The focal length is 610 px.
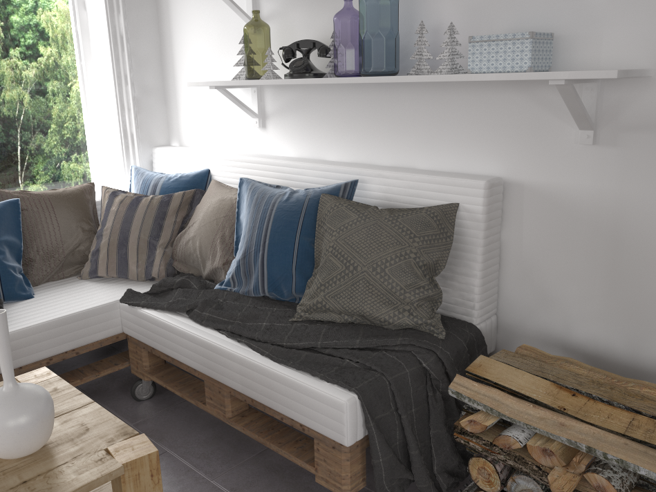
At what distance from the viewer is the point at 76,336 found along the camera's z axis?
7.54 ft

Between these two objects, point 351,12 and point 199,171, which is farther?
point 351,12

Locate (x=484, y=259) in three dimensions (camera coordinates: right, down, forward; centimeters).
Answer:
(51, 4, 203)

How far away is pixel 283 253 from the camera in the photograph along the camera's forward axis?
2.19m

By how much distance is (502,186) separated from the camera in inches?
80.3

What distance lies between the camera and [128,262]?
262 centimetres

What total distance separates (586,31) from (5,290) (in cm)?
225

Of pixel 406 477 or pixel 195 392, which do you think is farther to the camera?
pixel 195 392

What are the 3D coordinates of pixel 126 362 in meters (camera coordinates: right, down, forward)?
(-0.82, 0.47, 2.49)

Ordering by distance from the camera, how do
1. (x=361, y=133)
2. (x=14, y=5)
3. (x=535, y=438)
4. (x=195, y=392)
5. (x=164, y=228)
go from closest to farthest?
(x=535, y=438) < (x=195, y=392) < (x=361, y=133) < (x=164, y=228) < (x=14, y=5)

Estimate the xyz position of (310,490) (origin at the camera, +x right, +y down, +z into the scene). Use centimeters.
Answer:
(-6, 77, 193)

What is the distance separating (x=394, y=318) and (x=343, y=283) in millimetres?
201

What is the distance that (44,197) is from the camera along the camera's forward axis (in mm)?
2703

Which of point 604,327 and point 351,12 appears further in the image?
point 351,12

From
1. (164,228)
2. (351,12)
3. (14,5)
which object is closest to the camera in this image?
(164,228)

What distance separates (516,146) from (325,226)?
0.68m

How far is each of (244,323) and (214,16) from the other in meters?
1.59

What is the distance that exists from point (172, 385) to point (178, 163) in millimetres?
1282

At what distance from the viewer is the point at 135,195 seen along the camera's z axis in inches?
111

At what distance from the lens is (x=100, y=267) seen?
2627 millimetres

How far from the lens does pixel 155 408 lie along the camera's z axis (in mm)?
2434

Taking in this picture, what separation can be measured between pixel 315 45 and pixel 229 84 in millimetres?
411

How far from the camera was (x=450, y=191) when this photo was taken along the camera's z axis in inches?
81.2
